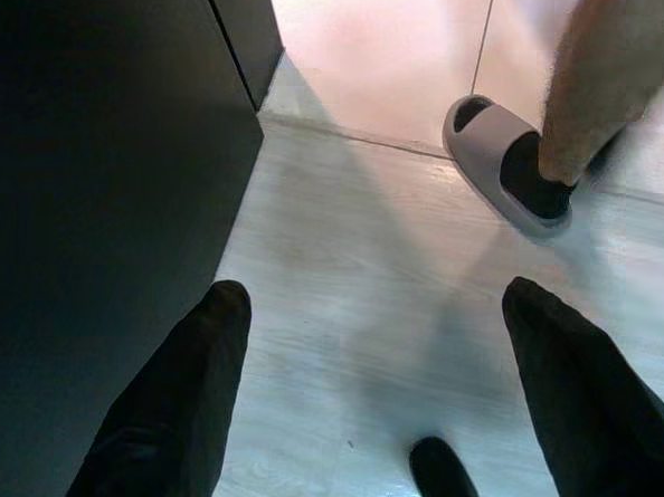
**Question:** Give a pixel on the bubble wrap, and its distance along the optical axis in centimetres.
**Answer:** not visible

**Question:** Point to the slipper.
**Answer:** x=501, y=170

